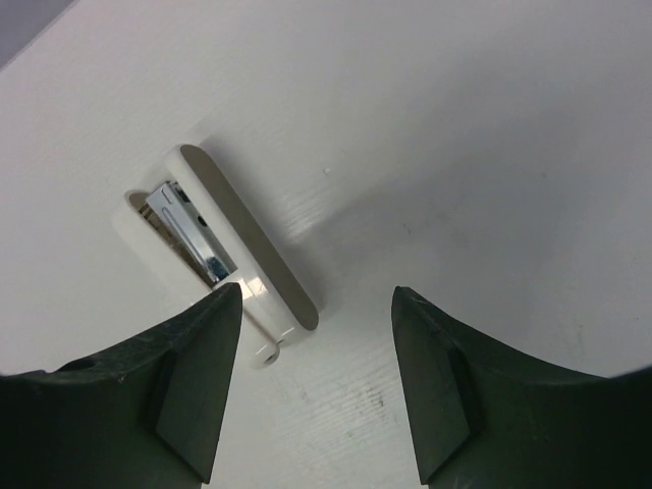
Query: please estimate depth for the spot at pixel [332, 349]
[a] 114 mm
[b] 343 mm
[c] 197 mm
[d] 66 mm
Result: [c]
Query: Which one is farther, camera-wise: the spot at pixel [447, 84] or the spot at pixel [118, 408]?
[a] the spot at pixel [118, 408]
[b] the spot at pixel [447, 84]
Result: [b]
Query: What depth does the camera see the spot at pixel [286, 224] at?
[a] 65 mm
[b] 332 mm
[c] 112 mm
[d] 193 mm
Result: [d]
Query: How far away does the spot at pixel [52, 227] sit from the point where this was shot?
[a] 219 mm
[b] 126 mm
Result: [a]
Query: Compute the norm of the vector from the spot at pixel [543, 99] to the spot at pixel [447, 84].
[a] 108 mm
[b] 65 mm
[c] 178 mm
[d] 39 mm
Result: [d]
